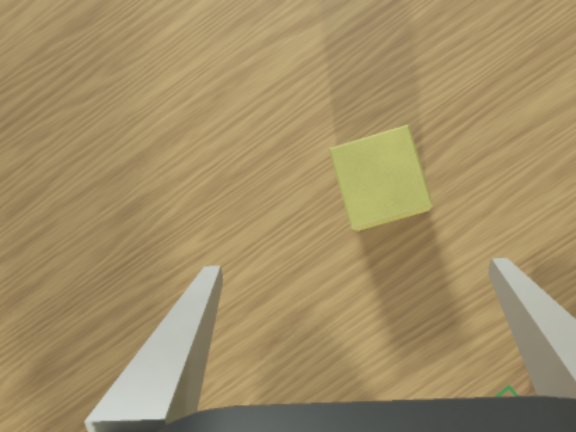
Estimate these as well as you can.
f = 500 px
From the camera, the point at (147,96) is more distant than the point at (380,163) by three inches.
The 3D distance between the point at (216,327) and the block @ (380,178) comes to five inches.
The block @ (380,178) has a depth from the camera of nine inches.
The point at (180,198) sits twelve inches from the camera.
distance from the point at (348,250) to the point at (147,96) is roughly six inches
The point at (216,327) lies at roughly twelve inches from the camera.
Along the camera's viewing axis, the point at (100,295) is twelve inches out.
